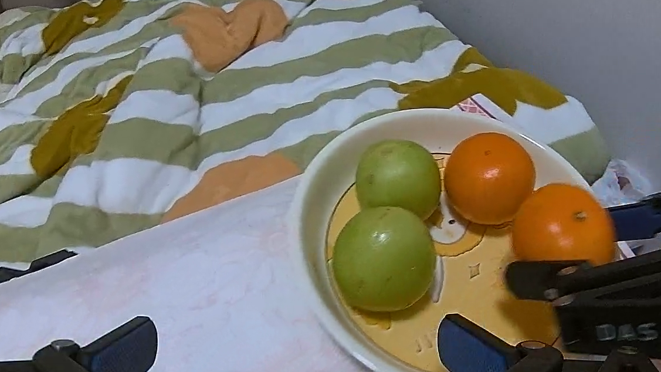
Q: If the column index for the smaller orange at pixel [560, 223] were accidentally copied from the green fruit at pixel [385, 252], would it be too small or too large, with columns numbered left to right?
A: too small
Q: Turn the picture a quarter turn clockwise: would the green fruit at pixel [385, 252] be above or below the smaller orange at pixel [560, 223]?
A: above
